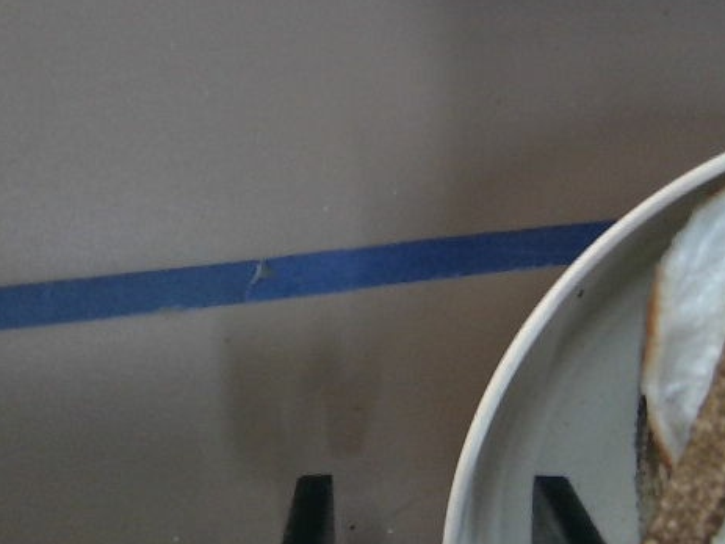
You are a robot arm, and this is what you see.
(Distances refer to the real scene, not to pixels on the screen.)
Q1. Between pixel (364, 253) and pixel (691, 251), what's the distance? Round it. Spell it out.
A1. seven centimetres

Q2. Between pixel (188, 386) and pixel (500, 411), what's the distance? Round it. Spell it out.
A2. seven centimetres

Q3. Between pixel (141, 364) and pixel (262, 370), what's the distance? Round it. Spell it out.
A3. three centimetres

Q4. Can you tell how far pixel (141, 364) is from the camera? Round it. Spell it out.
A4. seventeen centimetres

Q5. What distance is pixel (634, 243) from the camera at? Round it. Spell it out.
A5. fifteen centimetres

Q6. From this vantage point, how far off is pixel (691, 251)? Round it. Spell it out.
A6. fifteen centimetres

